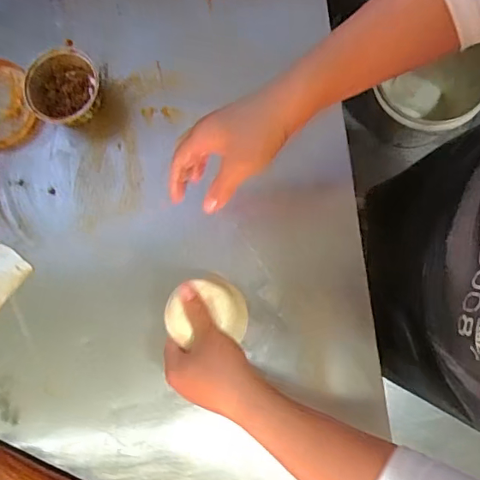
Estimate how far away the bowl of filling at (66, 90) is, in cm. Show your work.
Edge pixels: (66, 46), (66, 125)
Actual size ≈ 8.6 cm
Size in pixels = 125 - 46 = 79 px
Focal length ≈ 490 px
Distance from the camera = focal length × actual size / size in pixels = 490 × 8.6 / 79 = 53.3 cm
